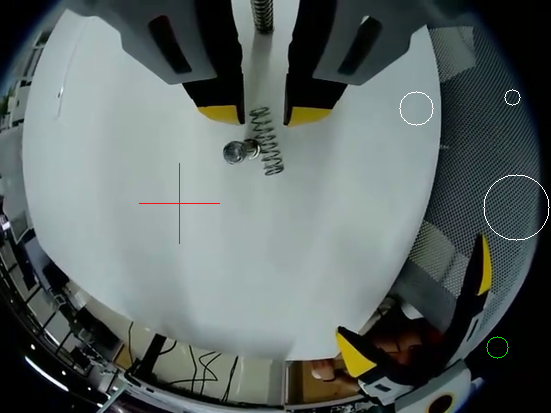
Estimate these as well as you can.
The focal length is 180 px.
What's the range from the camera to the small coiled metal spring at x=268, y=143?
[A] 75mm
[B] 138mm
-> B
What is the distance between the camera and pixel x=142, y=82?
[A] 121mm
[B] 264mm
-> A
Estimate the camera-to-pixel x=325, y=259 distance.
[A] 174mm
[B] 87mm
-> A
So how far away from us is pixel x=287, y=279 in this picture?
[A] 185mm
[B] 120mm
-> A
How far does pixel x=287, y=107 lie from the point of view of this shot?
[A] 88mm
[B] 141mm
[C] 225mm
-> A
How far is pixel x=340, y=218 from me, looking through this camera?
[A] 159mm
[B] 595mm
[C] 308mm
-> A
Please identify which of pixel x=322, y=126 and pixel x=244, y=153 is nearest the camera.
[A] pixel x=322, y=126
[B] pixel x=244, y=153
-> B
